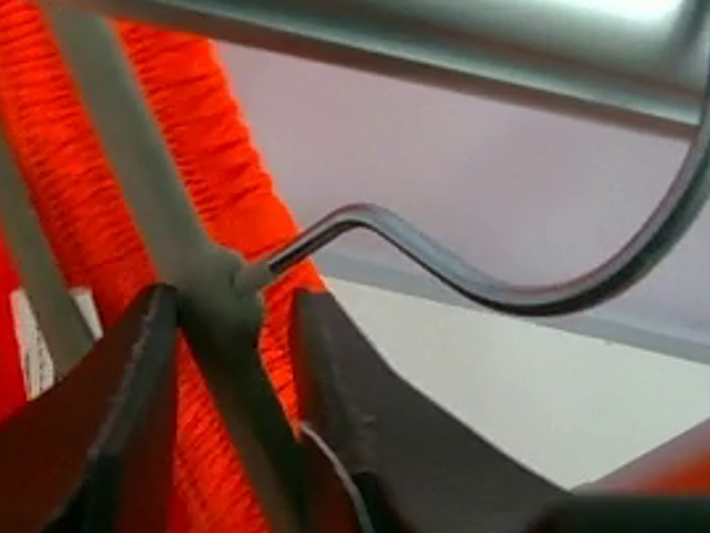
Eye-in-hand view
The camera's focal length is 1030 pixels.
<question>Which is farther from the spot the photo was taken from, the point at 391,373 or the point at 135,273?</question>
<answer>the point at 135,273</answer>
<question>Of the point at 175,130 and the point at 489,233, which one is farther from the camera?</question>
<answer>the point at 489,233</answer>
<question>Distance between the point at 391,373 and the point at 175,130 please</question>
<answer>5.0 centimeters</answer>
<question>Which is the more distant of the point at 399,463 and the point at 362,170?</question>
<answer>the point at 362,170</answer>
